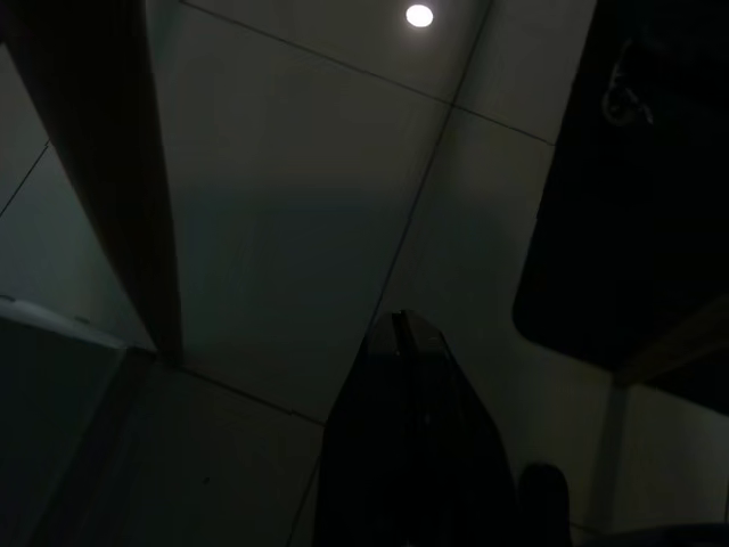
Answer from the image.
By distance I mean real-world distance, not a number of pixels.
Query: What's the length of the vector from the spot at pixel (357, 65) to the spot at pixel (540, 66)?
Result: I get 35.7 cm.
Query: Tell me the distance from the viewpoint to the spot at pixel (259, 397).
Result: That's 65.2 cm.
Query: Report the depth value at the spot at pixel (516, 67).
Result: Depth: 87.4 cm.
Query: I'm wondering how far the spot at pixel (388, 116) is from the spot at pixel (589, 490).
Result: It's about 68.7 cm.
Query: how far is the spot at pixel (259, 397) from the spot at pixel (359, 103) in real life
Result: Somewhere around 53.3 cm.
Query: From the camera, how far is the spot at pixel (357, 65)?
Result: 84.7 cm or so.
Query: Camera-to-spot at pixel (540, 66) range?
Result: Looks like 87.9 cm.
Query: How far is the spot at pixel (359, 103) from where the picture was taken?
Result: About 82.3 cm.
